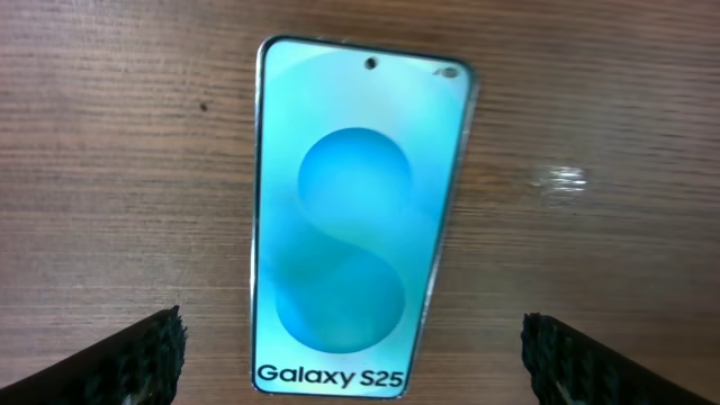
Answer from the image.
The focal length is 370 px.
Ranking the surface at (524, 158) and the surface at (520, 298) by depth, the farther comes out as the surface at (520, 298).
Of the surface at (474, 347) and the surface at (495, 142), the one farther from the camera is the surface at (474, 347).
From where the picture was taken, the surface at (207, 149) is about thirteen centimetres away.
The camera sees the surface at (210, 272) at a depth of fifteen centimetres.
The range from the camera to the surface at (275, 344) is fifteen centimetres.
